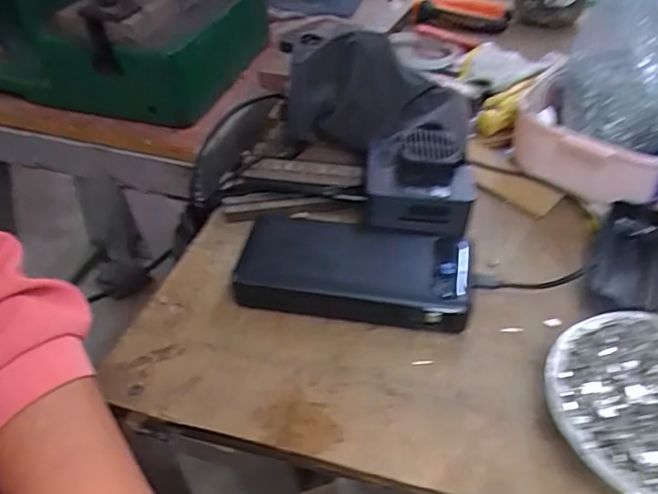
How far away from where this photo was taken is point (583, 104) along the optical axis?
432mm

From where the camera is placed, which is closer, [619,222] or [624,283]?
[624,283]

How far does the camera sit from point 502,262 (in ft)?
1.307

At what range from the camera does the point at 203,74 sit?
557mm

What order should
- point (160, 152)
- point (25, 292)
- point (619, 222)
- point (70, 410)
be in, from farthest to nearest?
point (160, 152) > point (619, 222) > point (25, 292) > point (70, 410)

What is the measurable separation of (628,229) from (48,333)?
38.9 cm

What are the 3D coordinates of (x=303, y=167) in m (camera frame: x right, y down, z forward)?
(-0.021, -0.064, 0.466)

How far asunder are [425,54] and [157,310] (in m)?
0.393

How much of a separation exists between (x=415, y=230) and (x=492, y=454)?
6.41 inches

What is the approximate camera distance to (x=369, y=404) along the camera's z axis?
1.035 ft

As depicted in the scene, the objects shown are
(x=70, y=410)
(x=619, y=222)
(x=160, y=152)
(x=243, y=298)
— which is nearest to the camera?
(x=70, y=410)

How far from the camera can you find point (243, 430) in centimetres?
30.4

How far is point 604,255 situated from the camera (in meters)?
0.399

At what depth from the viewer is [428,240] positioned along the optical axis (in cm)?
38.8

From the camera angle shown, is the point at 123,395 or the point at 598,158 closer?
the point at 123,395

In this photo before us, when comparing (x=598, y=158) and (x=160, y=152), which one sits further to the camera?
(x=160, y=152)

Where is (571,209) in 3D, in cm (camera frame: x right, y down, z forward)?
(19.2, -3.0, 44.0)

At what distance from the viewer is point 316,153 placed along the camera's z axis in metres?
0.487

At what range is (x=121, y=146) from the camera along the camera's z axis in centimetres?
59.1

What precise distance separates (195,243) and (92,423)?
0.584ft

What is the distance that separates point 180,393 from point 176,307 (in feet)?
0.217

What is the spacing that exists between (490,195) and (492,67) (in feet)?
0.620

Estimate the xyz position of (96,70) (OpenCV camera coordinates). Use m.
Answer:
(-0.240, -0.182, 0.602)
